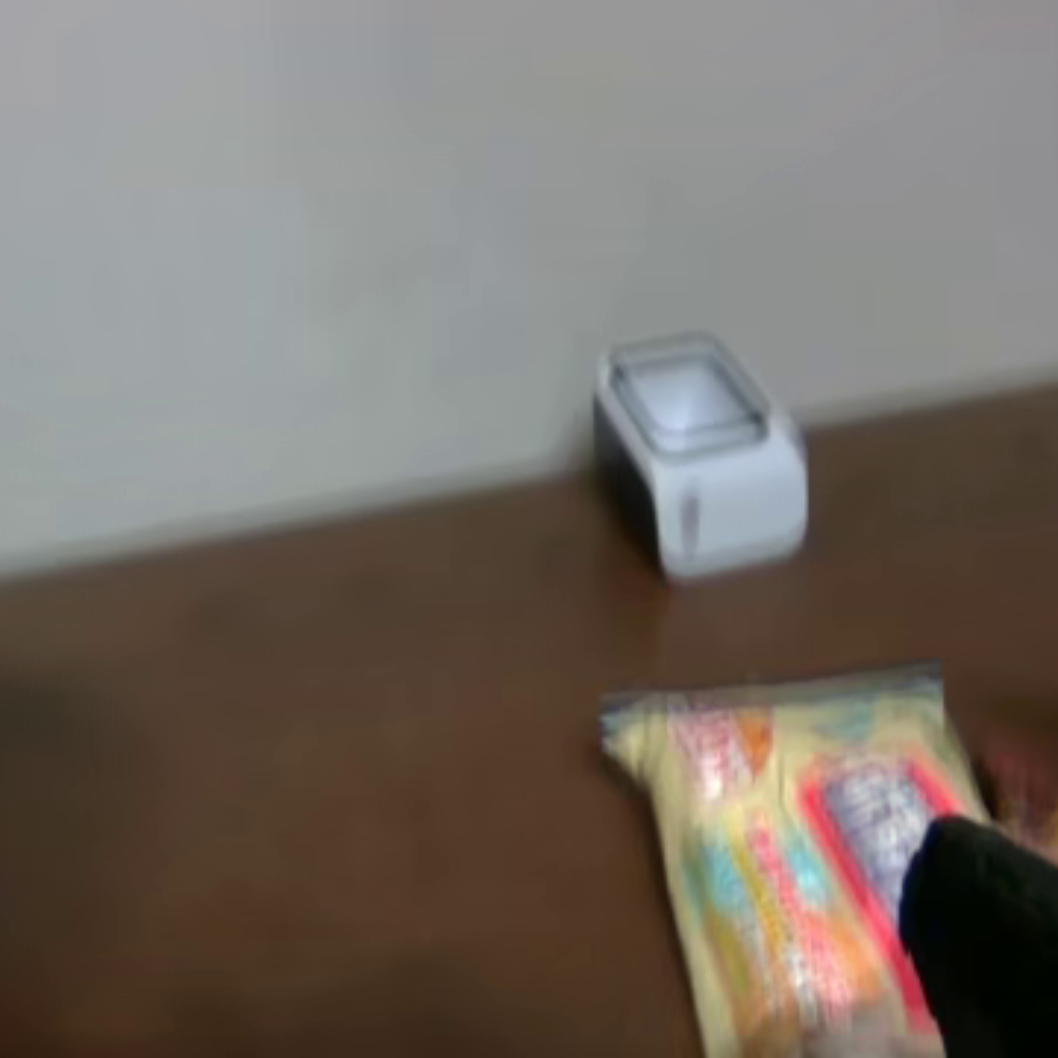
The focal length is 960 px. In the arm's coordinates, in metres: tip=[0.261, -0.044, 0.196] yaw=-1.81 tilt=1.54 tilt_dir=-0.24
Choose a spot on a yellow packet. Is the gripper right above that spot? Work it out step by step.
Yellow packet: at (800, 777)
Spot straight below the gripper: below the image
Offset right in the image ≈ 0.105 m
Offset up in the image ≈ 0.169 m
Image right, in the arm's axes = (cos(yaw), sin(yaw)) = (cos(-1.81), sin(-1.81)) = (-0.237, -0.972)
Image up, in the arm's axes = (-sin(yaw), cos(yaw)) = (0.972, -0.237)
Move = offset right × image right + offset up × image up = 0.105 × (-0.237, -0.972) + 0.169 × (0.972, -0.237) = (0.139, -0.142) m
Target = tip + move = (0.261, -0.044) + (0.139, -0.142) = (0.400, -0.186) m
Length of the move = √(0.139² + (-0.142)²) = 0.199 m
Lined up (within 0.02 m)? 0.199 ≥ 0.02, so no
